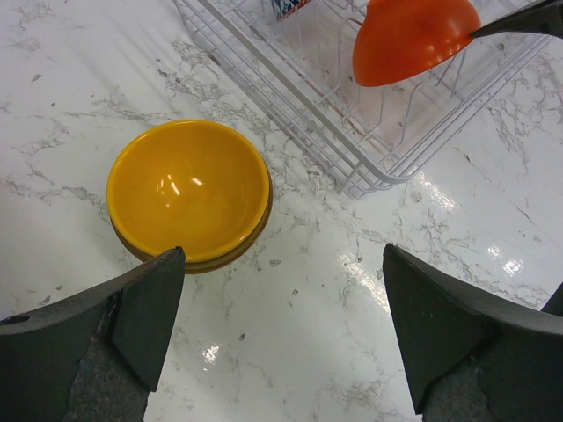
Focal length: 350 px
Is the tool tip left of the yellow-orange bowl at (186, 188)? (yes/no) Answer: No.
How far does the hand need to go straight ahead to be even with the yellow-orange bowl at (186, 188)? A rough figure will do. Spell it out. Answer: Four inches.
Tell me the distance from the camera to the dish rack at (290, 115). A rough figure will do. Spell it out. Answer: Fifteen inches.
